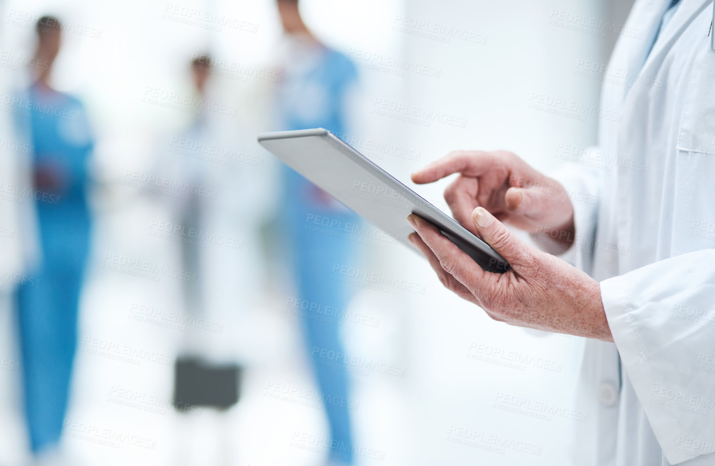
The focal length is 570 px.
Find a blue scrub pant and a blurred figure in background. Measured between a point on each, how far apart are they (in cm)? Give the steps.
Blue scrub pant: at (322, 297), depth: about 205.1 cm
Blurred figure in background: at (56, 245), depth: about 208.8 cm
Gap across the image: about 98.8 cm
Depth gap = 208.8 - 205.1 = 3.7 cm
Distance = sqrt(gap across the image^2 + depth gap^2) = sqrt(98.8^2 + 3.7^2) = 98.9 cm
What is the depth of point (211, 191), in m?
2.488
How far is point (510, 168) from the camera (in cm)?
113.8
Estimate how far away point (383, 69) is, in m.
2.556
